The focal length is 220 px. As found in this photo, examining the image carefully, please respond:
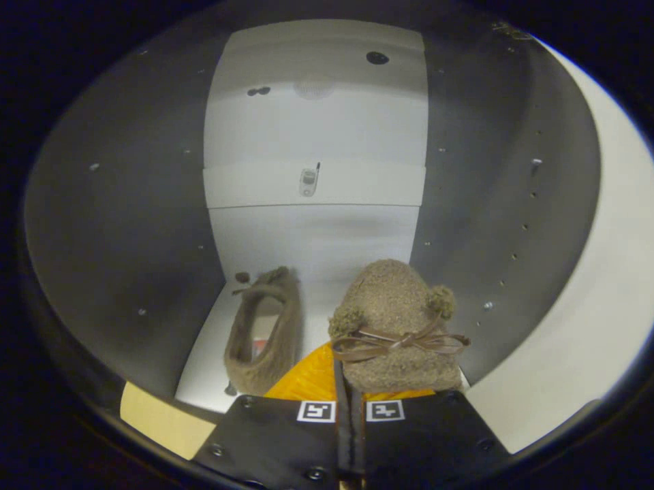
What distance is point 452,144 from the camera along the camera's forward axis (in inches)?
8.53

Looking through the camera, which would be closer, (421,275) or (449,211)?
(449,211)

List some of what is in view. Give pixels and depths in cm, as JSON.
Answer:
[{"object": "open white shoe cabinet", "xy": [318, 184], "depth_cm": 32.1}]

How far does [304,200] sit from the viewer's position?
331mm

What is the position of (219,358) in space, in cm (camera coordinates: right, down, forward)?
(-14.0, 15.8, 22.0)

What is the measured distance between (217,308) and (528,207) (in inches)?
16.29

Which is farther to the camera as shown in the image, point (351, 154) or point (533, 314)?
point (351, 154)

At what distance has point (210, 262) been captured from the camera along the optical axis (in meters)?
0.336

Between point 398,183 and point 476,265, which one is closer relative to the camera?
point 476,265

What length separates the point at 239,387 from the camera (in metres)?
0.149

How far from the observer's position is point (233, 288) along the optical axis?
0.372 metres

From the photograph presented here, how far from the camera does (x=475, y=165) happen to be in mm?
178

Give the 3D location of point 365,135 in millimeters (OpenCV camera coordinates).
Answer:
(52, -186, 287)

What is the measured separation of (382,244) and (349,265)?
2.75 inches

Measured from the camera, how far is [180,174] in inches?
9.17

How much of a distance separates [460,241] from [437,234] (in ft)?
0.194

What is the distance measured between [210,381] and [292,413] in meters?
0.208

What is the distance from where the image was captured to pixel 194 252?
287 mm
